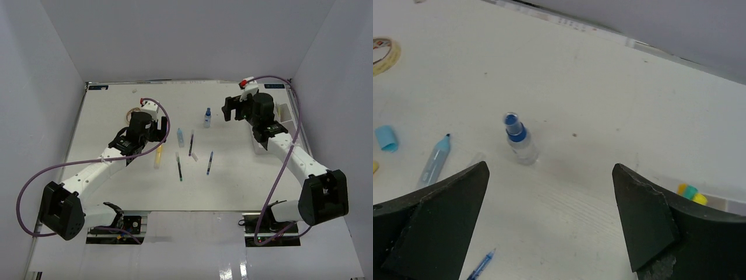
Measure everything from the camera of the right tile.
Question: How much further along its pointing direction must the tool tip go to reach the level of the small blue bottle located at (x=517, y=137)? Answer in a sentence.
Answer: Projected onto the approach axis, the distance from the fingertips to the small blue bottle located at (x=517, y=137) comes to 3.8 inches.

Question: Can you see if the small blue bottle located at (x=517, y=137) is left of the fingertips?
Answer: Yes

